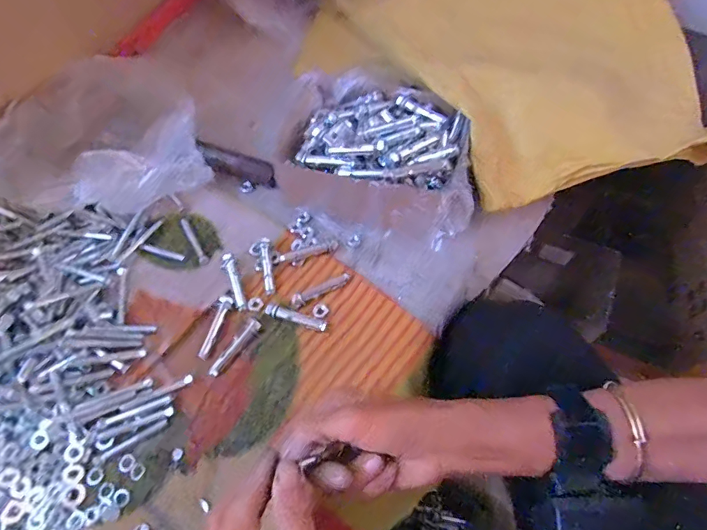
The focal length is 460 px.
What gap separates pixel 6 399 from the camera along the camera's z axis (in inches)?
14.80

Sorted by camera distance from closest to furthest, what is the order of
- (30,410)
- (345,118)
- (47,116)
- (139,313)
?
1. (30,410)
2. (139,313)
3. (345,118)
4. (47,116)

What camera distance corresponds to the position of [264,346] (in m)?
0.41

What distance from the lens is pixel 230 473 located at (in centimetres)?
36.1

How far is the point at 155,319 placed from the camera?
1.387 ft

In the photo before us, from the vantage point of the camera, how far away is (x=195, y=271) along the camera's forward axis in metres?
0.45

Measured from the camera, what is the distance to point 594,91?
51.8cm

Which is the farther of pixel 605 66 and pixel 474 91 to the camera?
pixel 605 66

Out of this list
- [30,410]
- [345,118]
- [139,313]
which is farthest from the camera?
[345,118]

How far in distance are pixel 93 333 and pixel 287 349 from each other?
0.534ft

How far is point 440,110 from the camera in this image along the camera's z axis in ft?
1.50

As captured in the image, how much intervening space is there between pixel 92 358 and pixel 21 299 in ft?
0.28

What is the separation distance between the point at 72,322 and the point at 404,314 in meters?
0.28

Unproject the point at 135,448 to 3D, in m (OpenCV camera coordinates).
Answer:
(-0.170, 0.145, 0.374)

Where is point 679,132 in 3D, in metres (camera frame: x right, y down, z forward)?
(0.380, -0.154, 0.512)

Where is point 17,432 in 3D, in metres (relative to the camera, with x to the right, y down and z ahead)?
(-0.258, 0.129, 0.372)

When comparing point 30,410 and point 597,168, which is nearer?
point 30,410

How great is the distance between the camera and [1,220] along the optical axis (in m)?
0.47

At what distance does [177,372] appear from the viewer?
398 millimetres

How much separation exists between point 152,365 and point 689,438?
40.5 cm

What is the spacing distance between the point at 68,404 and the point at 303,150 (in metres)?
0.29

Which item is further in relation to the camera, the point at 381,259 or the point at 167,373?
the point at 381,259

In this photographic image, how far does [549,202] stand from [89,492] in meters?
0.49
